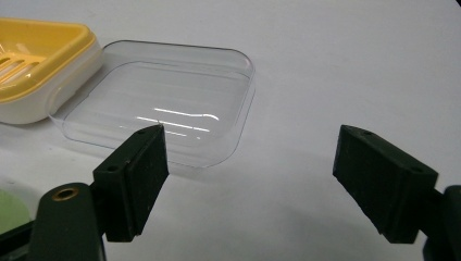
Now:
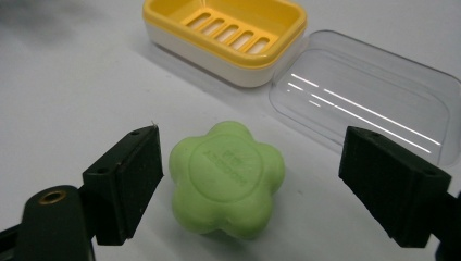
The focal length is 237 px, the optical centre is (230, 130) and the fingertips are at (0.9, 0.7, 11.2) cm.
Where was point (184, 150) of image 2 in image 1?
out of view
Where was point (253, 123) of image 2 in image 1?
[34, 160]
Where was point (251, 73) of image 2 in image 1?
[16, 106]
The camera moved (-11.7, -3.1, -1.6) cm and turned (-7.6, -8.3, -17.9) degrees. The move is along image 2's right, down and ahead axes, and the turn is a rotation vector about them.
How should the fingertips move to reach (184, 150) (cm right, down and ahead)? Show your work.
In image 1: out of view, so can't triangulate
Estimated depth ~ 12.5 cm
Right of the camera = (x - centre x) * depth / focal length = (184 - 230) * 12.5 / 237 = -2.4 cm
Down from the camera = (y - centre y) * depth / focal length = (150 - 130) * 12.5 / 237 = 1.1 cm
Offset = (right, down, depth) - fingertips = (-2.4, 1.1, 12.5) - (0.9, 0.7, 11.2) = (-3.3, 0.4, 1.3) cm
Between the fingers? maybe
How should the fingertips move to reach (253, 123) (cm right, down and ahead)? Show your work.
In image 1: (34, 160)
Lens distortion: small
Without the rotation = (34, 160) rotated by (7.6, 8.3, 17.9) degrees = (89, 77)
Parallax in x = 89 - 253 = -164 px
Pixels from centre = 89 - 230 = -141 px
Depth = (focal length * move right - pixels from centre * move ahead) / parallax = (237 * (-11.7) - (-141) * (-1.6)) / (-164) = (-2772.9 - 225.6) / (-164) = -2998.5 / (-164) = 18.3 cm
Right of the camera = (x - centre x) * depth / focal length = (253 - 230) * 18.3 / 237 = 1.8 cm
Down from the camera = (y - centre y) * depth / focal length = (123 - 130) * 18.3 / 237 = -0.5 cm
Offset = (right, down, depth) - fingertips = (1.8, -0.5, 18.3) - (0.9, 0.7, 11.2) = (0.9, -1.2, 7.1) cm
Between the fingers? no
